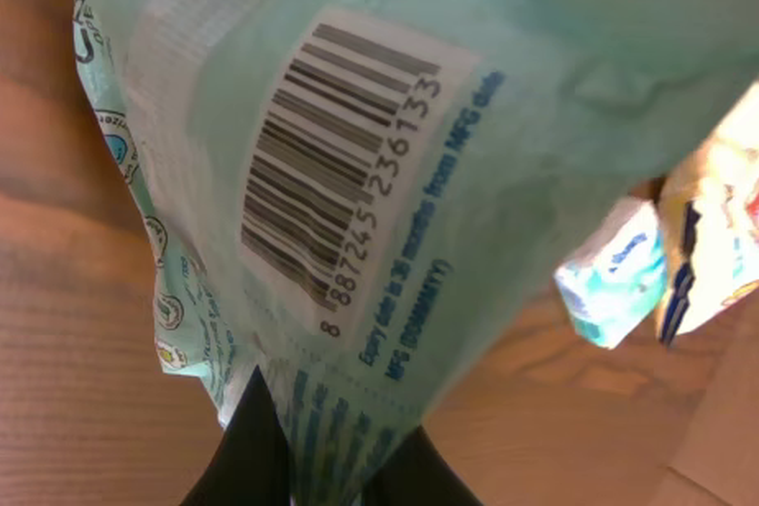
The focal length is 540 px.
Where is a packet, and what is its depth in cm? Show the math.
Location: (610, 276)
Edges: (573, 323), (660, 229)
Size in pixels = √((660 - 573)² + (323 - 229)²) = 128 px
Actual size ≈ 6.8 cm
Distance = focal length × actual size / size in pixels = 540 × 6.8 / 128 = 28.7 cm
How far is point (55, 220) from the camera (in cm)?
13.9
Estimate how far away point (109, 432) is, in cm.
16.5
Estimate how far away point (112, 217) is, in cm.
14.7
